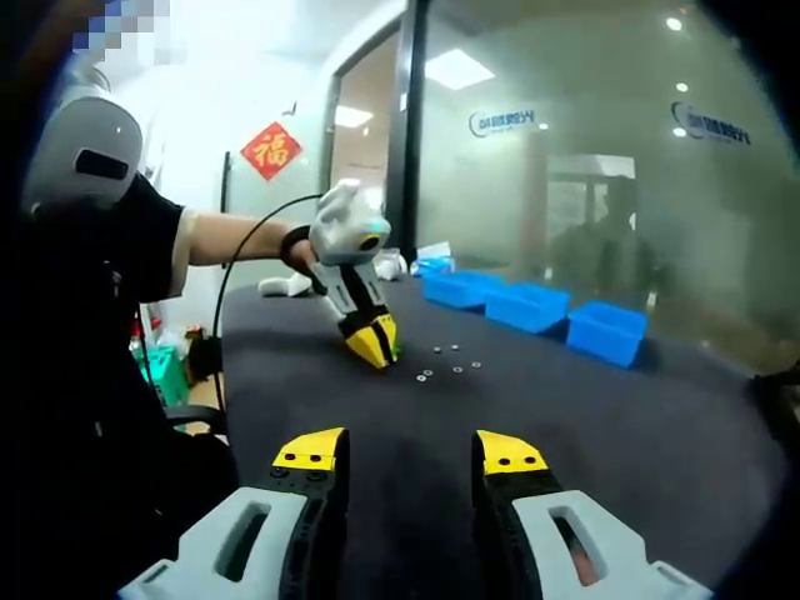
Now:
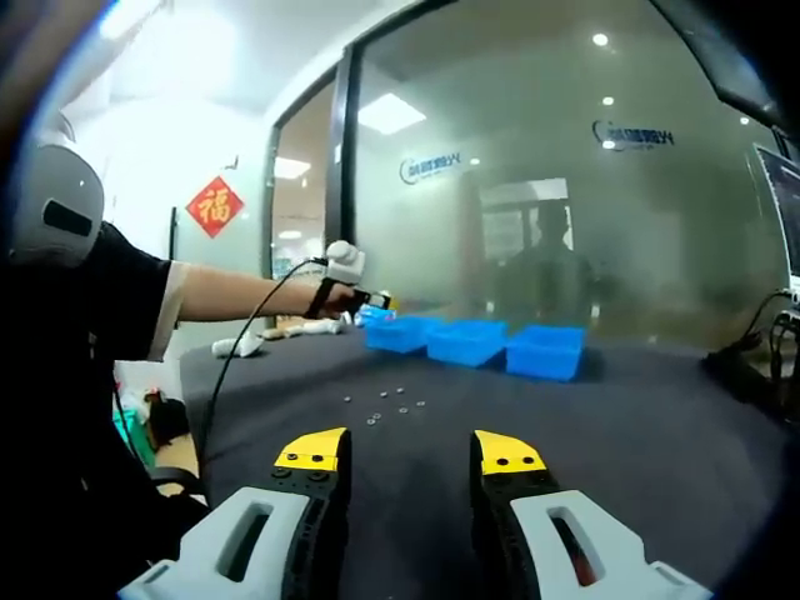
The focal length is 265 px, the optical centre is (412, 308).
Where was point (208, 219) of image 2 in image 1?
[263, 162]
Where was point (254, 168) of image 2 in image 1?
[313, 114]
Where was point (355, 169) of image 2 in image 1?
[421, 119]
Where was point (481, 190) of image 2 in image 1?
[548, 156]
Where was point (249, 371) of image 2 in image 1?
[294, 313]
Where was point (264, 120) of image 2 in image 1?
[323, 69]
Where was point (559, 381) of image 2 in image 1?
[617, 366]
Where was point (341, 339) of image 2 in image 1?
[396, 287]
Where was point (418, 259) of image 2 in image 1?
[481, 216]
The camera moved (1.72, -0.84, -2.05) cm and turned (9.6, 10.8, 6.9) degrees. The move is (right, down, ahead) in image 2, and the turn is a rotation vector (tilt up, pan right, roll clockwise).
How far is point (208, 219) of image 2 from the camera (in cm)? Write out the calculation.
In image 1: (263, 162)
Lens distortion: too large to triangulate
Depth by eye ≈ 130.0 cm
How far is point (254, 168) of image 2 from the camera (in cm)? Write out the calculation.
In image 1: (313, 114)
Lens distortion: too large to triangulate
Depth by eye ≈ 148.7 cm
